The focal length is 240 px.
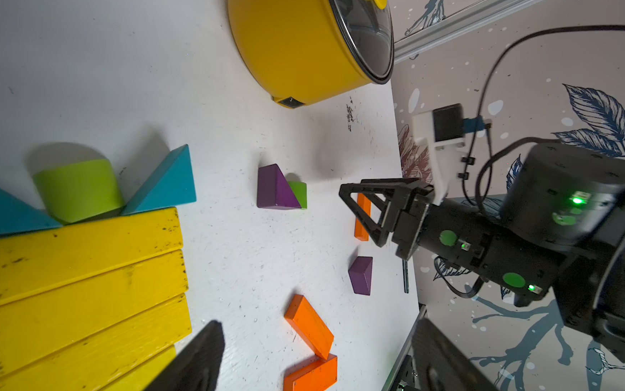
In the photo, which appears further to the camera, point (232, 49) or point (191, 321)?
point (232, 49)

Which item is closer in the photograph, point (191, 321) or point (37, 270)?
point (37, 270)

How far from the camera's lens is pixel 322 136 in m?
0.376

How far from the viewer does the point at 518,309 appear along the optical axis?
596mm

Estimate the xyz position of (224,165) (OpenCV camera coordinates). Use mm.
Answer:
(-85, -27, 235)

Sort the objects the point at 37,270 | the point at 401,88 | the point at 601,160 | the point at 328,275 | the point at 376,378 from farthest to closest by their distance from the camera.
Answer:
the point at 401,88 > the point at 376,378 > the point at 328,275 > the point at 601,160 > the point at 37,270

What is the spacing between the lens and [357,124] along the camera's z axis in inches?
18.96

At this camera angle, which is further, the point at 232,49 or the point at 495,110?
the point at 495,110

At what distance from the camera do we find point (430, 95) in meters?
0.684

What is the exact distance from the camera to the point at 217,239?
222mm

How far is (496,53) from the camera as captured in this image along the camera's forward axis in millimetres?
585

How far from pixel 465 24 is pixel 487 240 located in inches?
25.48

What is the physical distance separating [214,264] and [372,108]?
470 mm

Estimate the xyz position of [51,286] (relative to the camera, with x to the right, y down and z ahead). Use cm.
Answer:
(-13.7, 4.4, 13.0)

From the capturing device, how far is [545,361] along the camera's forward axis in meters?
0.579

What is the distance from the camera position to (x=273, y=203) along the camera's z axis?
0.803ft

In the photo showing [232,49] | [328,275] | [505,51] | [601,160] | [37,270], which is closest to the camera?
[37,270]

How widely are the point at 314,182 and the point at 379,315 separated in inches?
12.00

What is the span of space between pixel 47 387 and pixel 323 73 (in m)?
0.276

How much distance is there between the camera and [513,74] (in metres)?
0.563

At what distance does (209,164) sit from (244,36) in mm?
124

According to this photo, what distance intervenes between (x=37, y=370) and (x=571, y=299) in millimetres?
352

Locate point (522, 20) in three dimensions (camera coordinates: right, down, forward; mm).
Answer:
(497, -387, 554)
